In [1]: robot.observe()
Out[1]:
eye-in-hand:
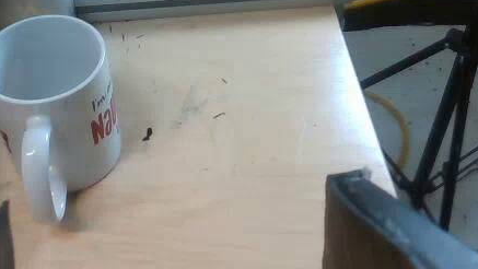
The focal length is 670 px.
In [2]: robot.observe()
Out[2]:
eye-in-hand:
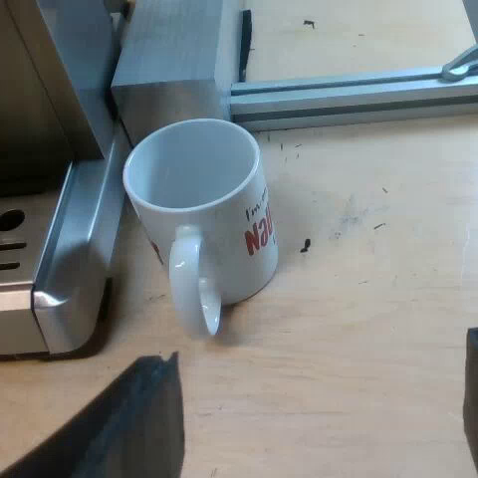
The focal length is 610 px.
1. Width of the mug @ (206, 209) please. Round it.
8 cm
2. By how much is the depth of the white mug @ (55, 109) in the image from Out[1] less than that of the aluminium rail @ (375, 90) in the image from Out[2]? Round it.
9 cm
